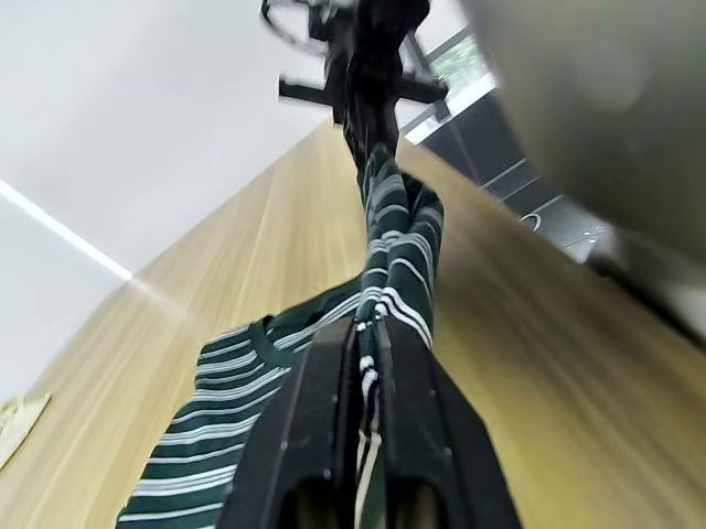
If you stretched a string from the spot at (653, 93) straight to the spot at (306, 370), how long would it be?
Answer:
118 mm
Tell me the distance from the viewpoint to the spot at (306, 370).
Answer:
70 mm
Now find how far the spot at (407, 351) is from the spot at (663, 103).
Answer:
98 mm
From where the camera stands, is the spot at (65, 384) or the spot at (692, 196) closer?
Answer:
the spot at (692, 196)
Is the gap between the camera and the spot at (407, 351) smaller than 100 mm? Yes or no?
Answer:
yes
Which is nearer to the camera, would you say: the spot at (653, 93) or the spot at (102, 470)?
Answer:
the spot at (653, 93)
